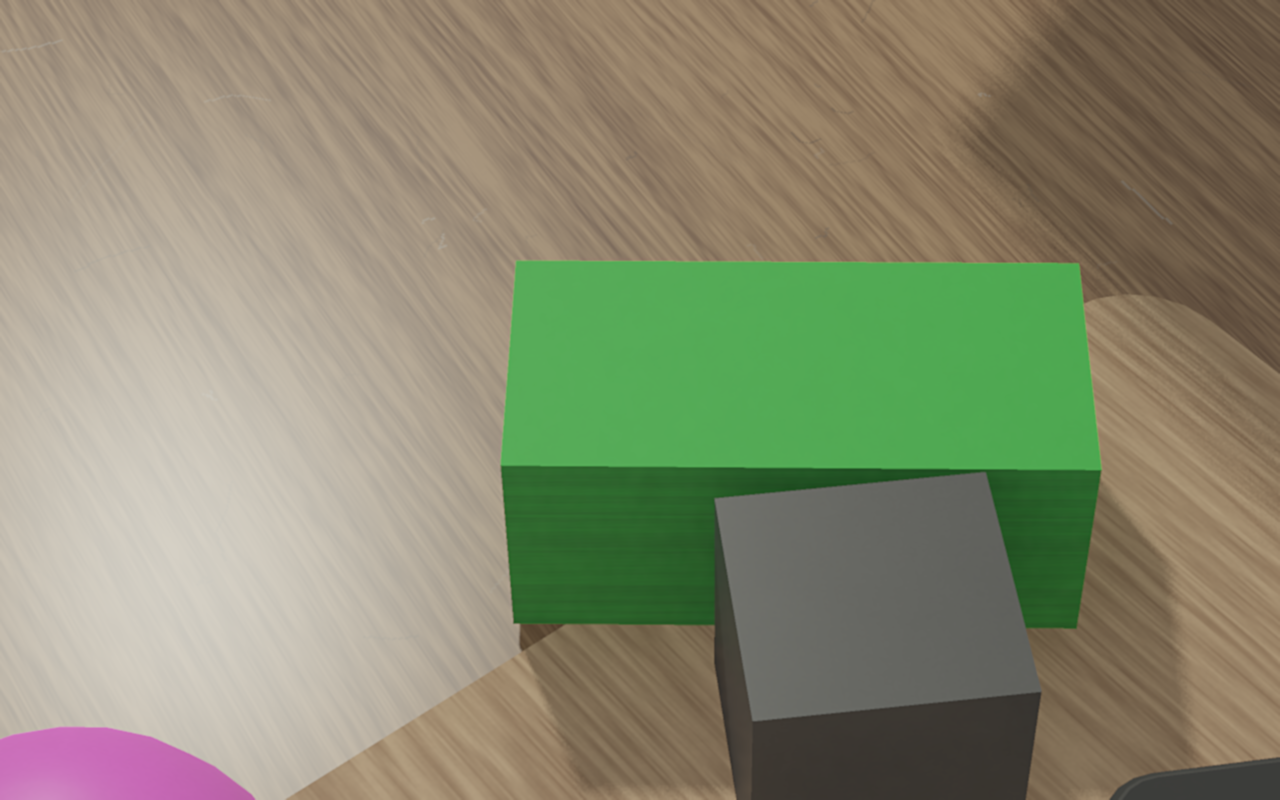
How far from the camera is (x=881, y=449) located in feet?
1.397

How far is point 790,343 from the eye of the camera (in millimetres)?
441

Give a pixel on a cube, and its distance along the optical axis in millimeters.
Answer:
[872, 644], 399 millimeters

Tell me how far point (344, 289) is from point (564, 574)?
9.0cm

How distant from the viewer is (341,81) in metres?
0.546

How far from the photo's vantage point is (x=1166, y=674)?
0.445m

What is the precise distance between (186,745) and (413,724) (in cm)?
3.6

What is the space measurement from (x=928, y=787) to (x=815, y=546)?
0.125 feet

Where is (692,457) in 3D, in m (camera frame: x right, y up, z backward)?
(0.008, -0.009, -0.425)

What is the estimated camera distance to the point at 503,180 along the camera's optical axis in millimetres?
527

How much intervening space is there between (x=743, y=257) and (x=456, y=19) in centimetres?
8.6

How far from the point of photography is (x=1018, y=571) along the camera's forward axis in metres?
0.441

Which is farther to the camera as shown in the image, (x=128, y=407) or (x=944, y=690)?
(x=128, y=407)

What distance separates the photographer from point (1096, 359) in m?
0.490

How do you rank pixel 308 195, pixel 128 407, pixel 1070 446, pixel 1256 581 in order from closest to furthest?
pixel 1070 446 → pixel 1256 581 → pixel 128 407 → pixel 308 195

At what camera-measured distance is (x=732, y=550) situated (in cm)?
41.1

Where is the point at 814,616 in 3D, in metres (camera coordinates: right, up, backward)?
(0.025, -0.031, -0.403)

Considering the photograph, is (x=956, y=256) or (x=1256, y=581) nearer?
(x=1256, y=581)
